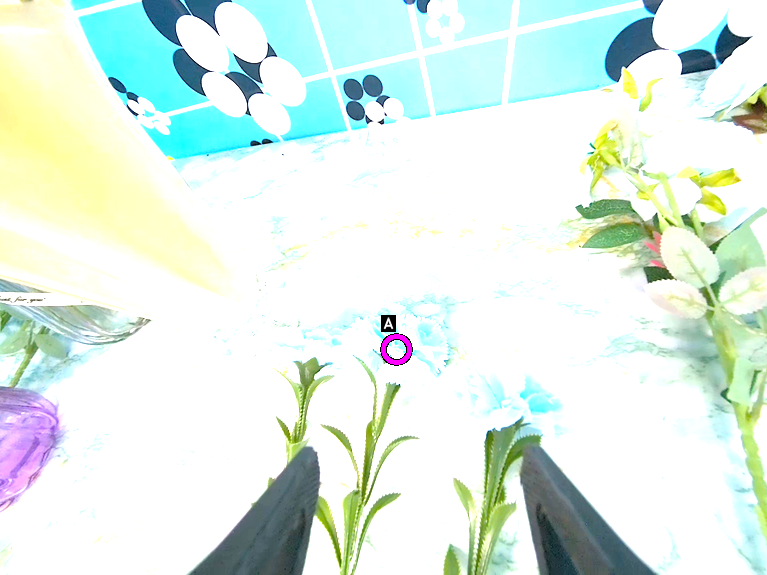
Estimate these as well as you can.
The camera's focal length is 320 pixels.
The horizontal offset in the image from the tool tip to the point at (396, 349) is 0.4 inches to the left.
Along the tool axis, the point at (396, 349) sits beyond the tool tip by 4.0 inches.
